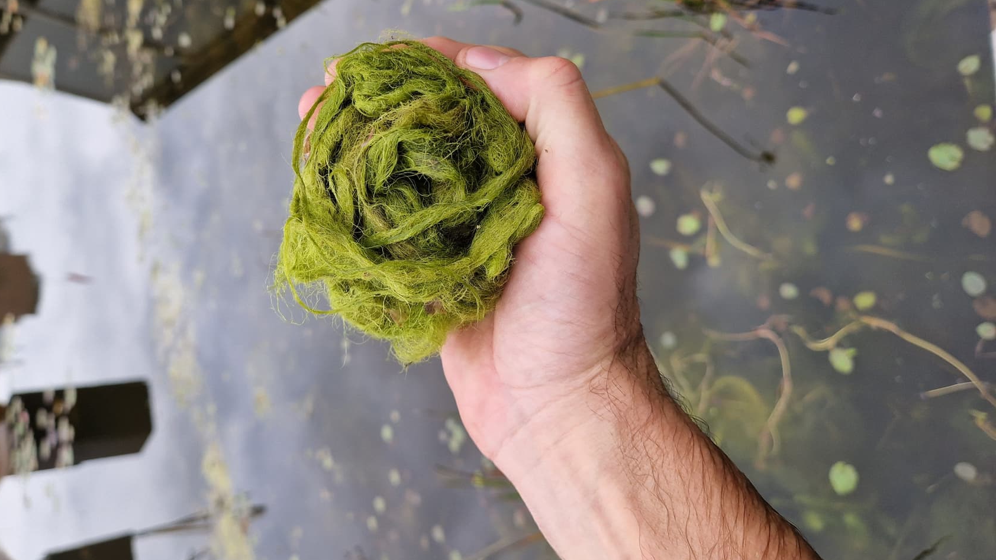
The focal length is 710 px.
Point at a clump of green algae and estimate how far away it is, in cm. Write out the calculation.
Position in the image: (406, 197)
Endpoints: (397, 358), (418, 43)
Size in the image = √((418 - 397)² + (358 - 43)²) = 316 px
Actual size ≈ 12.0 cm
Distance from the camera = focal length × actual size / size in the image = 710 × 12.0 / 316 = 27.0 cm
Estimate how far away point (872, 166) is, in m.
0.364
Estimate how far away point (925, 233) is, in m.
0.351
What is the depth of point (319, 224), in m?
0.265
